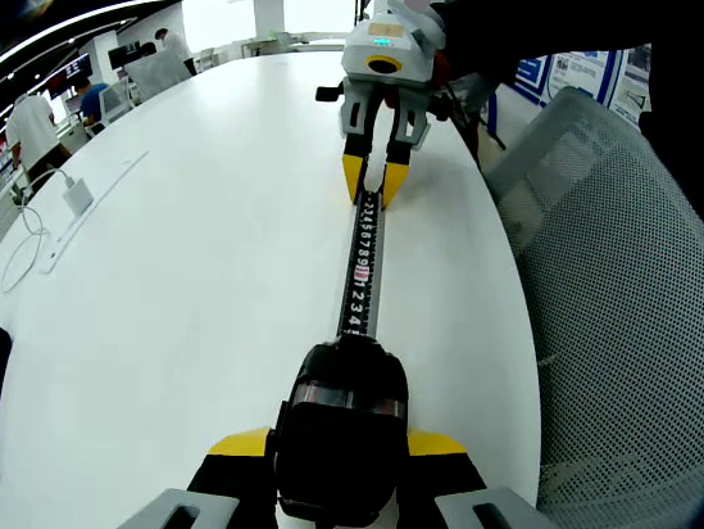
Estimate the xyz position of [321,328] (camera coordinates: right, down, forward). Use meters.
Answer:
(-0.022, 0.044, 0.188)

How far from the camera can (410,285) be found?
0.709 feet

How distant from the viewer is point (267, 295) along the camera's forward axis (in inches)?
7.98

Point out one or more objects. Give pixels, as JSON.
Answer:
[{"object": "grey mesh chair", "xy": [621, 295]}]

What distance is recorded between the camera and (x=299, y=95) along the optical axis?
54.9cm

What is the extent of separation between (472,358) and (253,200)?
25.8 centimetres

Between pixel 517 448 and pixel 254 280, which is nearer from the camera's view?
pixel 517 448

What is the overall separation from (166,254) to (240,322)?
4.81 inches

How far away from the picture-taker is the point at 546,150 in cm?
27.3

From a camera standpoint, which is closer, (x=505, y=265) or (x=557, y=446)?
(x=557, y=446)

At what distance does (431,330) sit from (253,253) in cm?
16.1

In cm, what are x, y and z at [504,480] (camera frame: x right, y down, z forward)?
(10.5, 14.1, 11.9)

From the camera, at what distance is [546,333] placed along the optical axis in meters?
0.208

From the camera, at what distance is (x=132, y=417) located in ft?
0.422

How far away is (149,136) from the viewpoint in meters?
0.455

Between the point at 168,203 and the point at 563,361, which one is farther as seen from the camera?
the point at 168,203

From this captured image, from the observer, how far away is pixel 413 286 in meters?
0.215

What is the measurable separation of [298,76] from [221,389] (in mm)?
893
